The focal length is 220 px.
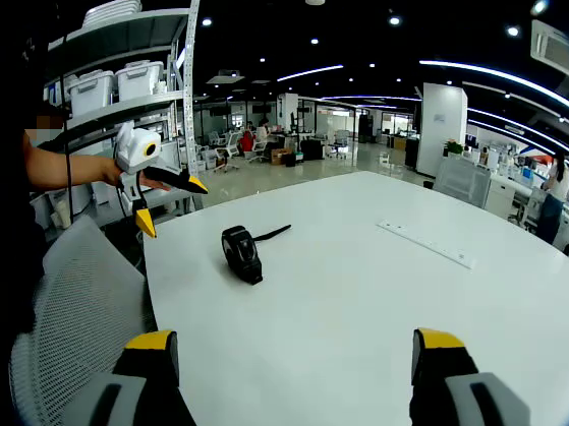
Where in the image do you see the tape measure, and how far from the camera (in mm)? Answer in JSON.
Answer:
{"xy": [241, 253], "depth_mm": 359}

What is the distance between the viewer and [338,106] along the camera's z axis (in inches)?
219.69

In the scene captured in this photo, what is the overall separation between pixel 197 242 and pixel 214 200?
258.8 cm

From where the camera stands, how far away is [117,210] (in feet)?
2.904

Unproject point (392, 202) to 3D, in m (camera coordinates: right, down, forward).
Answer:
(0.399, -0.044, 0.730)

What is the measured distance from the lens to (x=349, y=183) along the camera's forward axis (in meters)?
0.949

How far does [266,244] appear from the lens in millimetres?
495

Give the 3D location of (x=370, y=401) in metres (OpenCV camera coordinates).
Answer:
(0.096, 0.214, 0.161)

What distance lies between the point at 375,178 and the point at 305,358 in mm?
1011

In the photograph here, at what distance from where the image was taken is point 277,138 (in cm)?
505.7

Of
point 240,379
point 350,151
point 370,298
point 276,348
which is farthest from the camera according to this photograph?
point 350,151

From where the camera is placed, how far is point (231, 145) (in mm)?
4653

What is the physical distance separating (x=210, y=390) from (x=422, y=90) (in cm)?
622.4

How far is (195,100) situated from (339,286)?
6.483 metres

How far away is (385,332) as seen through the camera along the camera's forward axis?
0.252 meters

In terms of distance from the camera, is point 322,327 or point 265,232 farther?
point 265,232

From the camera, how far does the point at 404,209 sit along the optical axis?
0.668 m

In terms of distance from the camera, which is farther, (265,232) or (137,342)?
(265,232)
